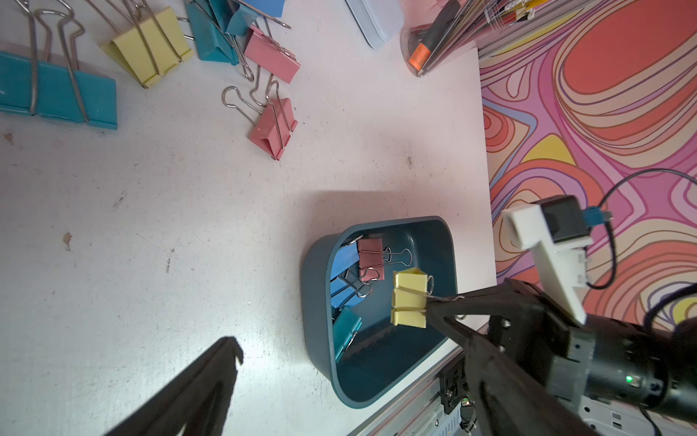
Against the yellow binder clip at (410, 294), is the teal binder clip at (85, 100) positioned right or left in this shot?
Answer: Left.
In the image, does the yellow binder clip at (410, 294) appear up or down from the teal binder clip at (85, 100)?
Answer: Down.
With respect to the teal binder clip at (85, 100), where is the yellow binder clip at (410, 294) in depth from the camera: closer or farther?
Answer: Farther.
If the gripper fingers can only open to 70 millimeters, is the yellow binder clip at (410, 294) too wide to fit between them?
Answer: No.
